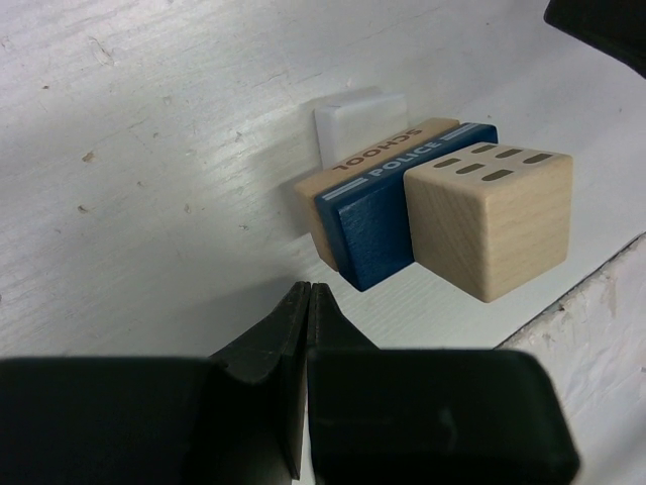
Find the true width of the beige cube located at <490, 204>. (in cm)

4.0 centimetres

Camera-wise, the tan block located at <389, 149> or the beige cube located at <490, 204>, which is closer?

The beige cube

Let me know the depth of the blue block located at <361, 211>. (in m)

0.106 metres

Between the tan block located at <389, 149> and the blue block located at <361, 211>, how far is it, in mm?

30 millimetres

